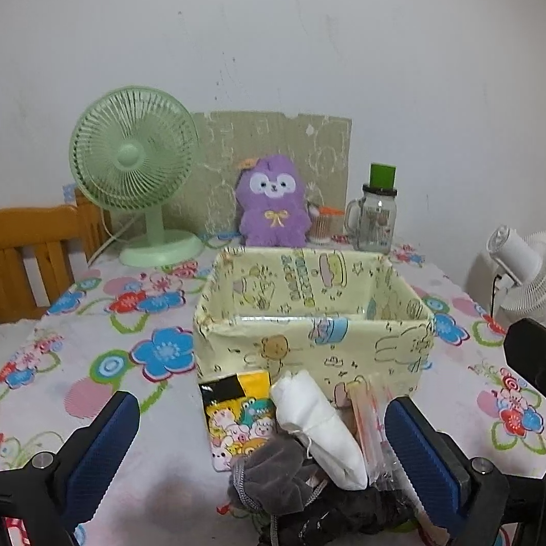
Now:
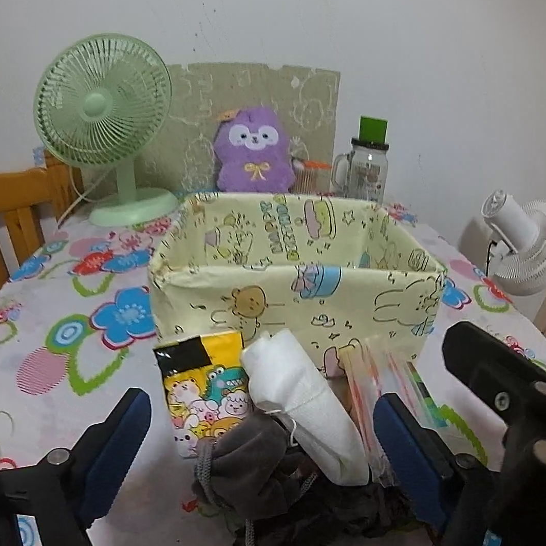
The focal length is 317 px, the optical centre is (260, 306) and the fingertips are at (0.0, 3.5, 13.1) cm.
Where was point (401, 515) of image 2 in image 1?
[394, 517]
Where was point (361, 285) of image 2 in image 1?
[364, 333]
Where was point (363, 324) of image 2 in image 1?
[367, 364]
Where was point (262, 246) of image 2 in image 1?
[282, 294]
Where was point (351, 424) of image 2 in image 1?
[354, 443]
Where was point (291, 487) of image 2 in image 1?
[306, 491]
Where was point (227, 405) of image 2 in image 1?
[256, 428]
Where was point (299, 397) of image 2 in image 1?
[314, 420]
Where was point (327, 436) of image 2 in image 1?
[336, 451]
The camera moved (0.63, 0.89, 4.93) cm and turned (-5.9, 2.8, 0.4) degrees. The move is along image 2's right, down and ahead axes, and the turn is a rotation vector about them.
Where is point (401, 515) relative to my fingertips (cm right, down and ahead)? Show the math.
Match in image 1: (394, 517)
Lens distortion: too large to triangulate
Depth ≈ 12.9 cm
Right of the camera ≈ 7.6 cm
Down from the camera ≈ 11.2 cm
From the fingertips = (right, down, depth) - fingertips = (7.6, 11.2, 12.9) - (0.0, 3.5, 13.1) = (7.6, 7.7, -0.2) cm
Between the fingers? no
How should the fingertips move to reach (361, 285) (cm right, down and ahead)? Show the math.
Match in image 1: (364, 333)
Lens distortion: too large to triangulate
Depth ≈ 18.3 cm
Right of the camera ≈ 6.1 cm
Down from the camera ≈ -1.2 cm
From the fingertips = (right, down, depth) - fingertips = (6.1, -1.2, 18.3) - (0.0, 3.5, 13.1) = (6.1, -4.7, 5.2) cm
Between the fingers? no
